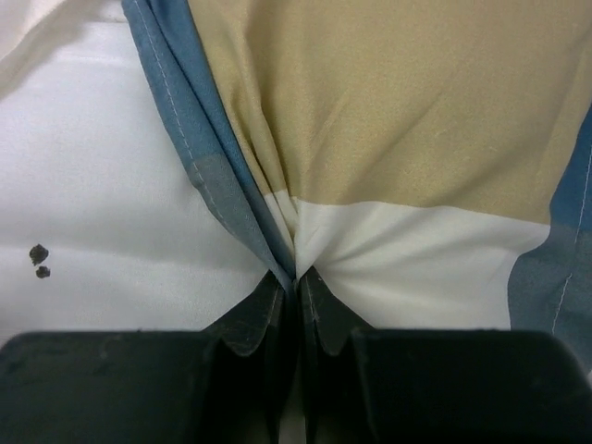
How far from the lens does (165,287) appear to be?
0.148m

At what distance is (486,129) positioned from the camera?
0.424 ft

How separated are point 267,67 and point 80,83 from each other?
3.41 inches

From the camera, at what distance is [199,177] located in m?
0.134

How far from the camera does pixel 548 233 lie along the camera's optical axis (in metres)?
0.135

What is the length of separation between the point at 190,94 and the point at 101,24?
6.8 centimetres

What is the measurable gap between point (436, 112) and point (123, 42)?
5.36 inches

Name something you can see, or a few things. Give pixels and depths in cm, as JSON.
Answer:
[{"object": "pillowcase", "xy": [398, 103], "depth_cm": 12.8}, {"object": "white pillow", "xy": [121, 232], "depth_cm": 15.2}]

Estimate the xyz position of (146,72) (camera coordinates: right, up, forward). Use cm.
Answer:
(-5.8, 5.8, 14.1)

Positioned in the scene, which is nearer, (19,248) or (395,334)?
(395,334)

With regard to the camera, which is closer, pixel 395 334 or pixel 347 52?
pixel 395 334

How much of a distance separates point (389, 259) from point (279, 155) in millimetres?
56

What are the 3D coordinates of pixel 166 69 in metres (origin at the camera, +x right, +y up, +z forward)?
(-0.049, 0.057, 0.137)

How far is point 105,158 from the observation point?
0.150 metres

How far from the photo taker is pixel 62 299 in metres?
0.153

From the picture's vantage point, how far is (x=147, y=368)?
0.031m

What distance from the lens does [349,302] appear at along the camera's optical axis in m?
0.137
